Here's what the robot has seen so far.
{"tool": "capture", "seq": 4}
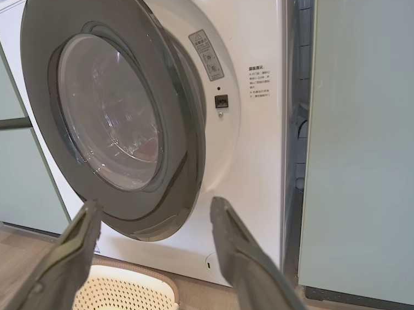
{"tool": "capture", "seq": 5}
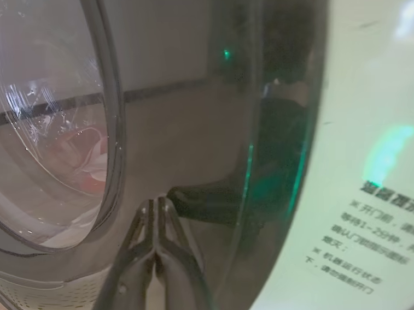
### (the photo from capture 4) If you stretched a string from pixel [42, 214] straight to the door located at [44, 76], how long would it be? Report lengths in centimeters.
51.7

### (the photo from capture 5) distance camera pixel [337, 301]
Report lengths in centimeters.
12.4

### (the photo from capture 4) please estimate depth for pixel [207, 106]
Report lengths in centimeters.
49.6

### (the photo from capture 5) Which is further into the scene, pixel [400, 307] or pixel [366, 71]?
pixel [400, 307]

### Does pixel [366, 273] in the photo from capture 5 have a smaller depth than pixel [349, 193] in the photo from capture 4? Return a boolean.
True

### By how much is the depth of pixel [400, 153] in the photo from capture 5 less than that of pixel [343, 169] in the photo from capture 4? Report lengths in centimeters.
37.7

